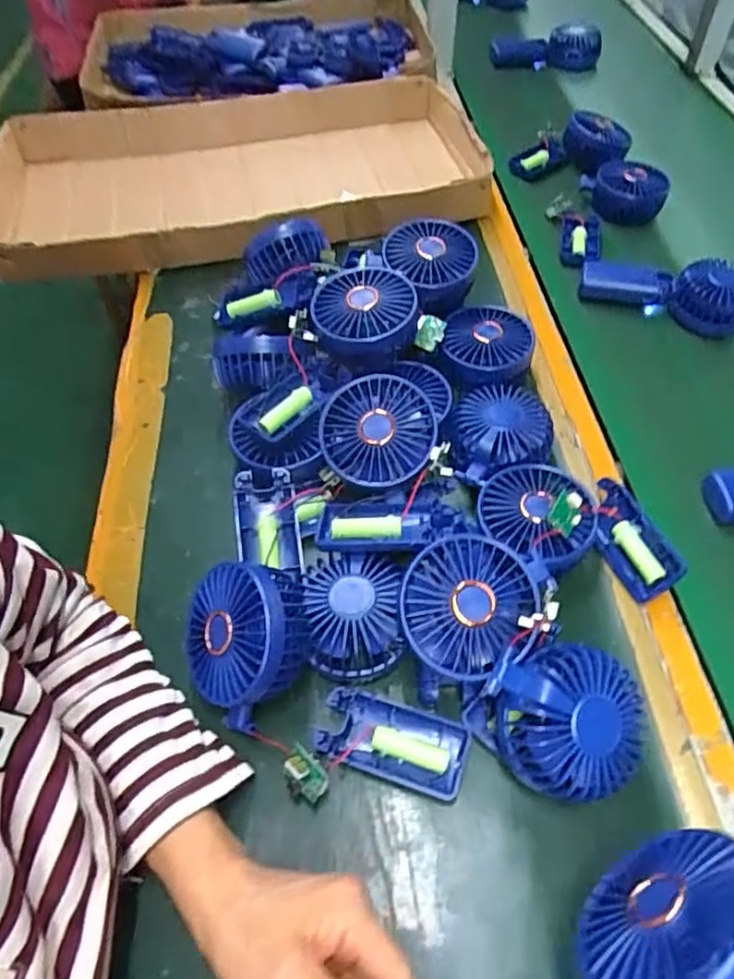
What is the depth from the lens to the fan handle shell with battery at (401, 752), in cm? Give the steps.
Opposite edges: (315, 733), (460, 787)
Actual span parallel to the image plane ≈ 9.7 cm
Span in the image = √((460 − 315)² + (787 − 733)²) = 155 px
Focal length ≈ 630 px
Depth = focal length × actual span ÷ span in the image = 630 × 9.7 ÷ 155 = 39.4 cm
